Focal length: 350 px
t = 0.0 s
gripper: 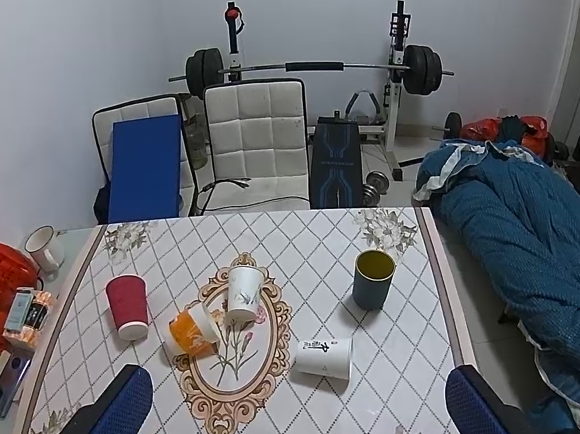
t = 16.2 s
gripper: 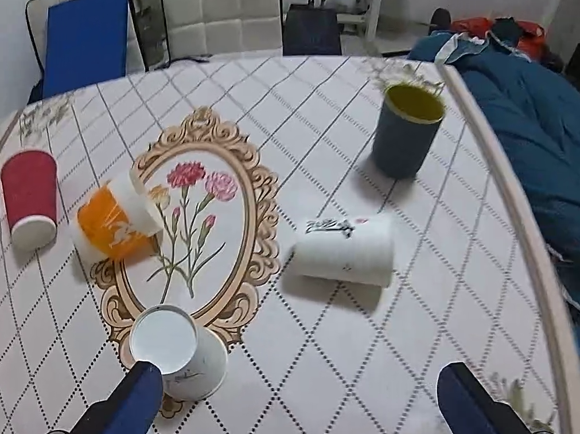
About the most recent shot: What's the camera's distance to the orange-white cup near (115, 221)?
Around 28.0 cm

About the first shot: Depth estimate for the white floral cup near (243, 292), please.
Around 63.1 cm

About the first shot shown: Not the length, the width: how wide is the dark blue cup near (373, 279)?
Around 6.5 cm

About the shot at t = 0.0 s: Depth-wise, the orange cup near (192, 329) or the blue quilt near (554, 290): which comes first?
The orange cup

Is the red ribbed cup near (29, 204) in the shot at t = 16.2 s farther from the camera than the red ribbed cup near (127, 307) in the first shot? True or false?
False

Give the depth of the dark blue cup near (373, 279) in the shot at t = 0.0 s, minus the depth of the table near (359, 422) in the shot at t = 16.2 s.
37.4 cm

